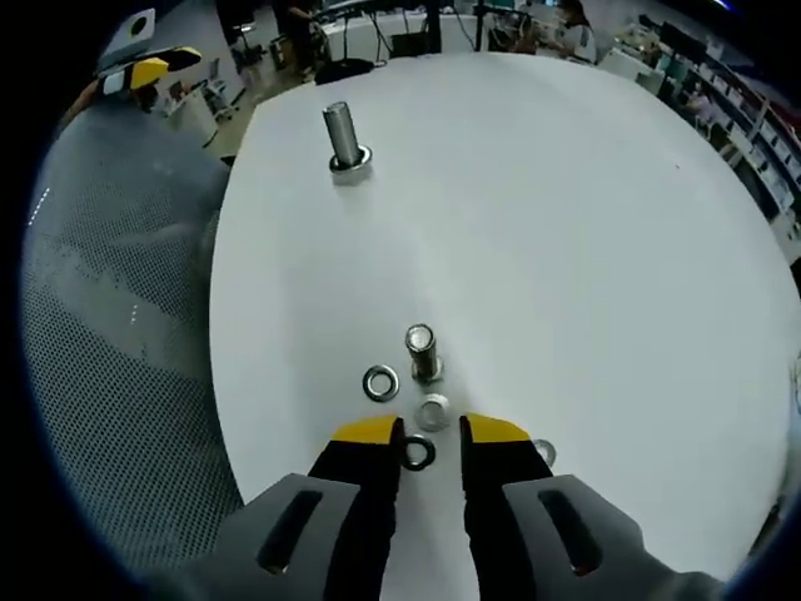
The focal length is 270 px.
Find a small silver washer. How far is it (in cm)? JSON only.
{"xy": [379, 369], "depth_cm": 14.1}
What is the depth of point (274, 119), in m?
0.304
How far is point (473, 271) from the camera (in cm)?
16.3
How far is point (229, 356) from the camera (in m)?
0.151
